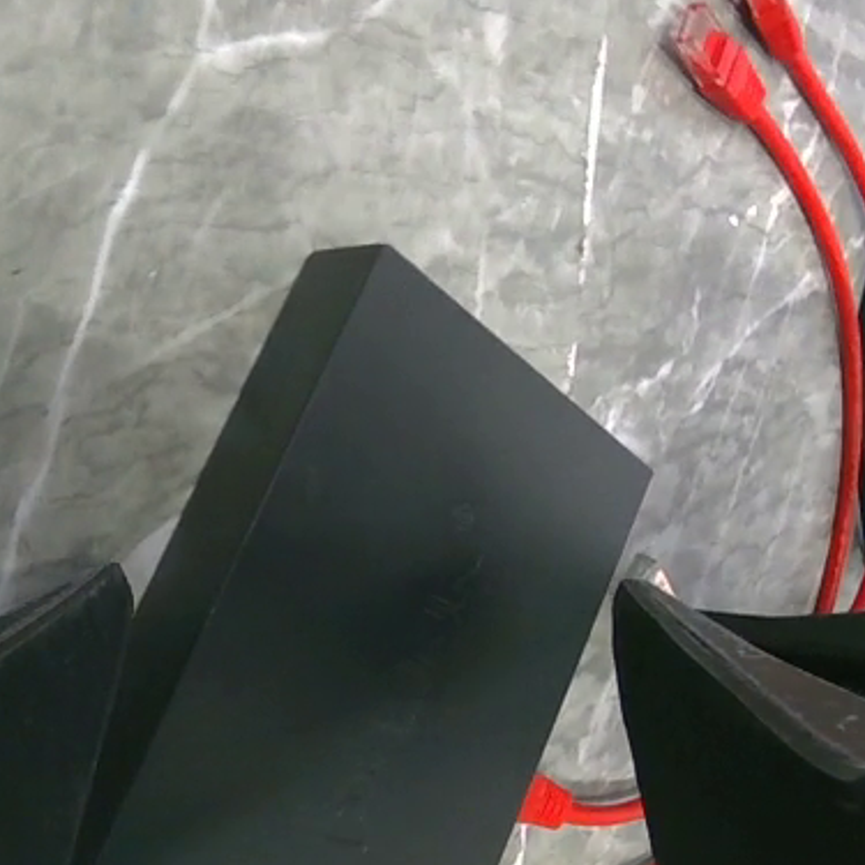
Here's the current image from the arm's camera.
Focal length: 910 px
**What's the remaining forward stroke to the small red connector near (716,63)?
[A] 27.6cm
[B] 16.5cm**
B

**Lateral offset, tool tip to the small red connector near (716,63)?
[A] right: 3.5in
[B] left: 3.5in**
A

